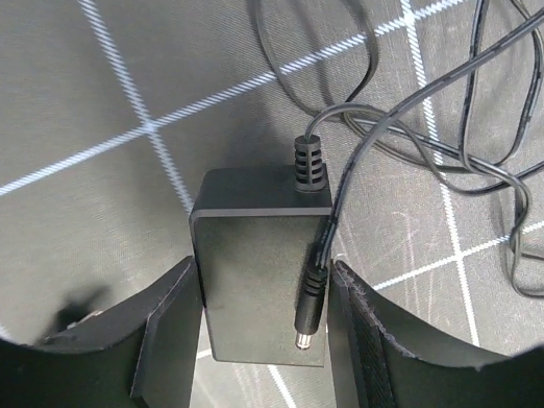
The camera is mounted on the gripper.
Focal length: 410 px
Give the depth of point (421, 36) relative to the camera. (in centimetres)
15.4 cm
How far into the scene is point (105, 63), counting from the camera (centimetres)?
14.6 cm
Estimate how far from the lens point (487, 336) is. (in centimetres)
21.4 cm
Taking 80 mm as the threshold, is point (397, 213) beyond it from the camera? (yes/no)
Yes
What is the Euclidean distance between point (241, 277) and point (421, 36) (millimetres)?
111 mm
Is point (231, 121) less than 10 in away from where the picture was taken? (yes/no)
Yes
